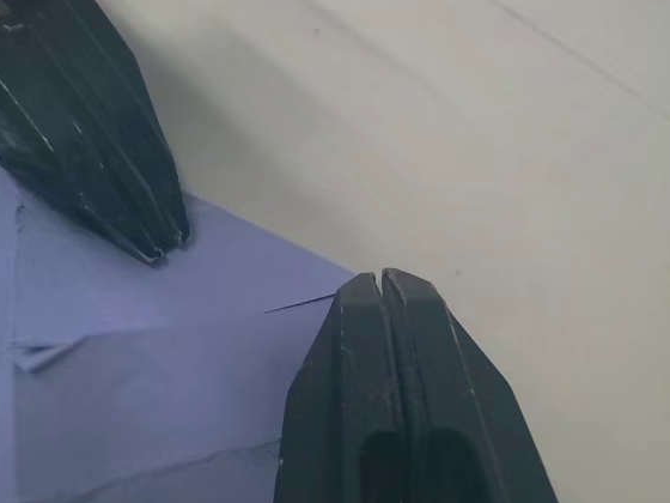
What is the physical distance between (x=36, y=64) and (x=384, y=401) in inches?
3.56

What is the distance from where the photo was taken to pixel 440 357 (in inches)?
2.63

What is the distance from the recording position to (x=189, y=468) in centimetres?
8.2

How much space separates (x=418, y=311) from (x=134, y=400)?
2.14 inches

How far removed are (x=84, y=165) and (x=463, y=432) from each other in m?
0.084

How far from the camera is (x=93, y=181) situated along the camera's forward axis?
94 millimetres

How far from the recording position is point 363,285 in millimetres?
85

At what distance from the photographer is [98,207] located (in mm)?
95

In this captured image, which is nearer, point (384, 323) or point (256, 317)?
point (384, 323)

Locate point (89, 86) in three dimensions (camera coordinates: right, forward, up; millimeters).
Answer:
(-51, 95, 34)

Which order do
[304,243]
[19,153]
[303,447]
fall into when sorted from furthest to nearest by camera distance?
[304,243] → [19,153] → [303,447]

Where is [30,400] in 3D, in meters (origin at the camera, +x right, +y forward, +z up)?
(-0.054, 0.083, -0.026)

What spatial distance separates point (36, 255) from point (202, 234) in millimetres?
34

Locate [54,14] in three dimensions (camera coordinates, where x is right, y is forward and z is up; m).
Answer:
(-0.057, 0.093, 0.048)

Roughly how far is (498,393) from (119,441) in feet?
0.210

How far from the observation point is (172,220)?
10.3 cm

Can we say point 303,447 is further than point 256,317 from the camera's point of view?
No

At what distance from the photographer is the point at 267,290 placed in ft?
0.341

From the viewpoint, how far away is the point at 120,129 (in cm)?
9.8

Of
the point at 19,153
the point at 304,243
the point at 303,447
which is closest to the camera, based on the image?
the point at 303,447

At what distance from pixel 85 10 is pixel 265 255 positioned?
6.4cm

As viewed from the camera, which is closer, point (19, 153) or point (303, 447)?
point (303, 447)

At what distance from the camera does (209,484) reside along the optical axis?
0.265ft
